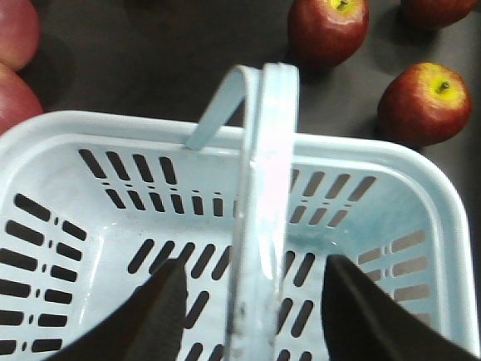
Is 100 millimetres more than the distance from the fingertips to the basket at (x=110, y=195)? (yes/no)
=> no
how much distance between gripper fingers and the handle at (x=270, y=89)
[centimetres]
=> It's 6.4 centimetres.
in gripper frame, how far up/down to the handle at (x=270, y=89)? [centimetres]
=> Move the gripper 5.1 centimetres up.
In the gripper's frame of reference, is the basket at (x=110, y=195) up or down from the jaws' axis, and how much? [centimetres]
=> You'd move 5.6 centimetres down.
